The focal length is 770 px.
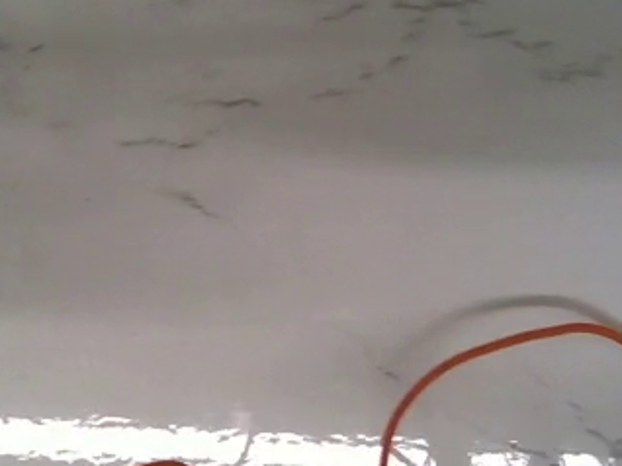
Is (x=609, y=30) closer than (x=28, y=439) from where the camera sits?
Yes

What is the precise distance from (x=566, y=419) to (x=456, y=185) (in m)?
0.051

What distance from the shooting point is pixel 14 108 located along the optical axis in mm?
149

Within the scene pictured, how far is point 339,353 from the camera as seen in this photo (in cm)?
15.6

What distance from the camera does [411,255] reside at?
151 millimetres

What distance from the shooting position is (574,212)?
0.147 m

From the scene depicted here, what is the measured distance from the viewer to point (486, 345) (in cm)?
15.4

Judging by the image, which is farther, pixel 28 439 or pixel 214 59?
pixel 28 439

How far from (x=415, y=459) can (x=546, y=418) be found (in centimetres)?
2.7

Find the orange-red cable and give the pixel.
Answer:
(523, 337)

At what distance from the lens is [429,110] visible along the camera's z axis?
144mm

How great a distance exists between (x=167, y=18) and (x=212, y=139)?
0.96 inches

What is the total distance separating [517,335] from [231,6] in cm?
8.2

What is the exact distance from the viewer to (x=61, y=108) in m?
0.148

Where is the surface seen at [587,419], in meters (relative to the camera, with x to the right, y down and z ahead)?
(0.052, 0.036, 0.156)

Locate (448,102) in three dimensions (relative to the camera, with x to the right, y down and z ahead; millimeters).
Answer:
(24, -24, 143)

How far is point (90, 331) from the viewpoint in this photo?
159 millimetres

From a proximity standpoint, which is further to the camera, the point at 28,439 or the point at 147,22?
the point at 28,439
